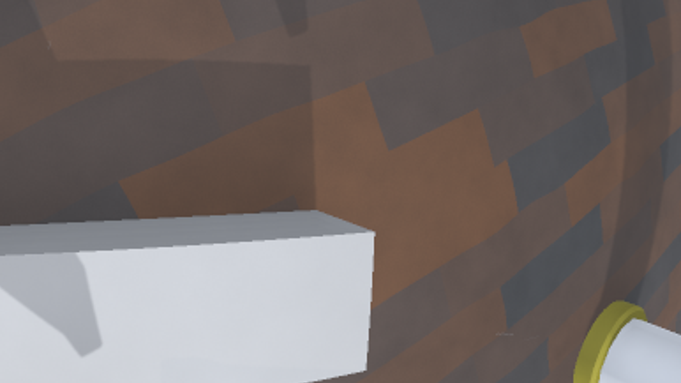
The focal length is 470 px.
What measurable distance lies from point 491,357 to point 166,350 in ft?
0.682

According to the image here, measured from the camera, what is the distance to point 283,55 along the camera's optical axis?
18.7cm

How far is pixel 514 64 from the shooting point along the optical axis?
249 millimetres

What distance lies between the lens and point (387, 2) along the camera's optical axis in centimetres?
20.7

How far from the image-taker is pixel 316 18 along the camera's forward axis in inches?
7.57

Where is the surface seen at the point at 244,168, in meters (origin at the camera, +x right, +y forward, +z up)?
(-0.038, 0.186, 0.009)

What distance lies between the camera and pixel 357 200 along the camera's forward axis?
0.692 ft

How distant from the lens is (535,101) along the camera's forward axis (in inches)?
10.22

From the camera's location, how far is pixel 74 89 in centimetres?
15.1

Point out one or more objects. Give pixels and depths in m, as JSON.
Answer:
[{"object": "block", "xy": [140, 309], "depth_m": 0.126}]

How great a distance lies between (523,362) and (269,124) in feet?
0.750

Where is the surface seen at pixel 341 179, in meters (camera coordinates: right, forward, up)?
(0.000, 0.206, 0.005)

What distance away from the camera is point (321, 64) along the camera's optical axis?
0.642ft
